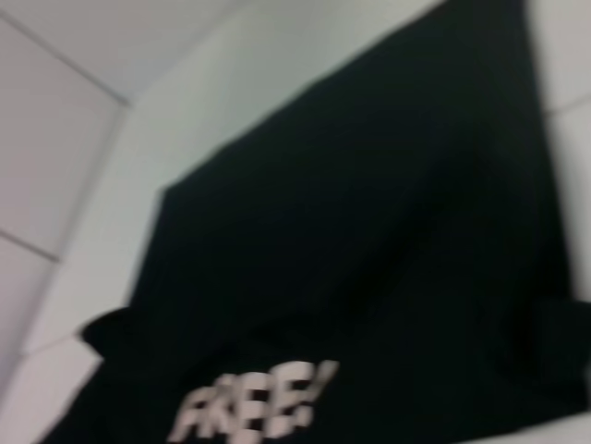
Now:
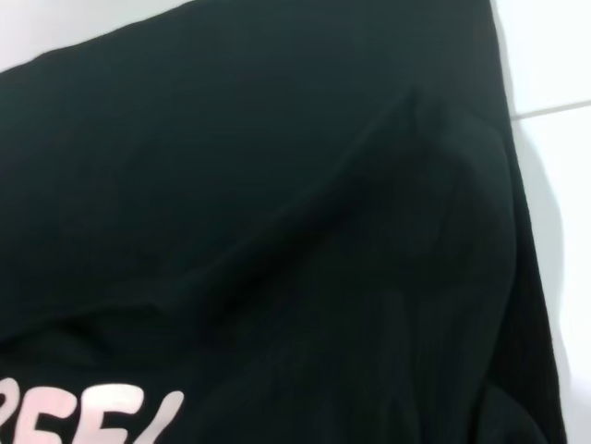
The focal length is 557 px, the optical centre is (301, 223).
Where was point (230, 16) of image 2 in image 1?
[320, 86]
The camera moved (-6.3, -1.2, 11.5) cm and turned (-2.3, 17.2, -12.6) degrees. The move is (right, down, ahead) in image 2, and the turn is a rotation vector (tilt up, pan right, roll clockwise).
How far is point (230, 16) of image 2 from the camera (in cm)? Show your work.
In image 1: (320, 86)
Lens distortion: small
With the camera's turn undone = (320, 86) rotated by (2.3, -17.2, 12.6) degrees = (184, 47)
Disparity in x = 184 - 230 = -46 px
Pixels from centre = 184 - 301 = -117 px
Depth = (focal length × move right - pixels from centre × move ahead) / disparity = (557 × (-6.3) - (-117) × 11.5) / (-46) = (-3509.1 - (-1345.5)) / (-46) = -2163.6 / (-46) = 47.0 cm
